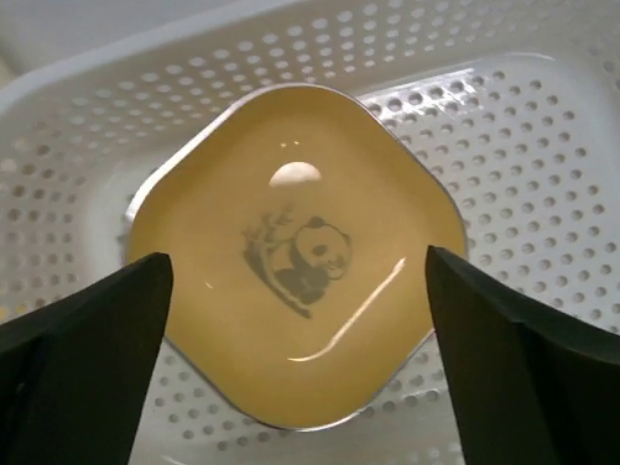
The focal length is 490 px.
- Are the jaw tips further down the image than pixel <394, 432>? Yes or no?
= No.
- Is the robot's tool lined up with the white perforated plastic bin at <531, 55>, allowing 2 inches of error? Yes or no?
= No.
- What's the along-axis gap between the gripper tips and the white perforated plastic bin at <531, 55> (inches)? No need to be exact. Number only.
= 6
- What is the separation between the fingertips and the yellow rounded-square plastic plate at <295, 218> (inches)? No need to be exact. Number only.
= 5
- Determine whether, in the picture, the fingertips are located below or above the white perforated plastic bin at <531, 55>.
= Below.
